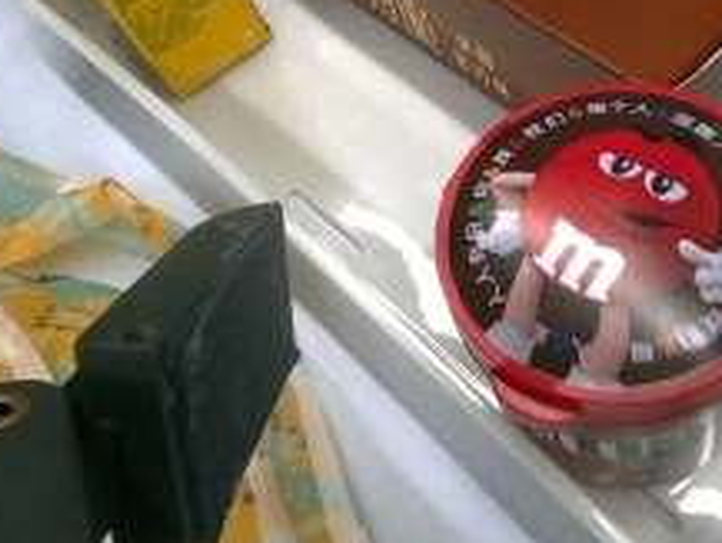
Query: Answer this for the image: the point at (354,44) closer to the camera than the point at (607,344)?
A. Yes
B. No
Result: B.
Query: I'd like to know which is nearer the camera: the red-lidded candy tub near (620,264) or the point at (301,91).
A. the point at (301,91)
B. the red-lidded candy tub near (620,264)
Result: B.
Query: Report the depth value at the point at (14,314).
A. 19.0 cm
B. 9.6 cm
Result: A.
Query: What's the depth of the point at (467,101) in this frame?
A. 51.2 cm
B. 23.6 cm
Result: B.
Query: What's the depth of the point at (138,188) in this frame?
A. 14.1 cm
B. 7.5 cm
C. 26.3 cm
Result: C.
